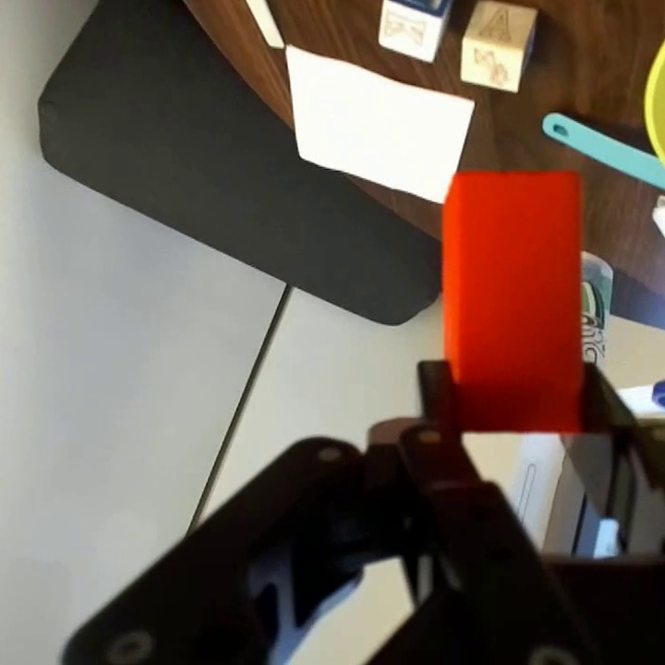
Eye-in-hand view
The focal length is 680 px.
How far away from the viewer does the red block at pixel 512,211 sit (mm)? Depth: 157 millimeters.
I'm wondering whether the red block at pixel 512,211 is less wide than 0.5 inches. no
